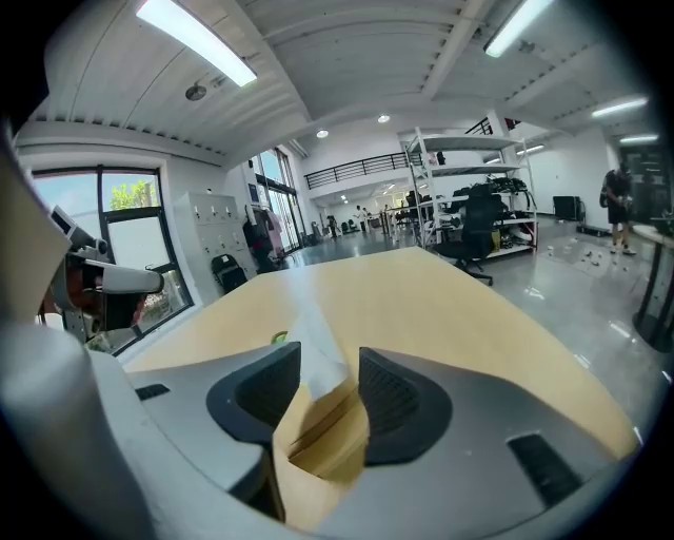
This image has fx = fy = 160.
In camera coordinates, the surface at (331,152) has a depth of 498cm.
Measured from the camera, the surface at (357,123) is 452cm away.
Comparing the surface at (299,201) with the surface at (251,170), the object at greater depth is the surface at (299,201).
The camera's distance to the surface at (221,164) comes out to 227cm.
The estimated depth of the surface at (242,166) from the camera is 292cm.
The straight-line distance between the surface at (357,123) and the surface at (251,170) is 426cm.
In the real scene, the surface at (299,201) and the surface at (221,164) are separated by 300cm, point to point.
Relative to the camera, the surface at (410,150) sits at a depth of 188cm.
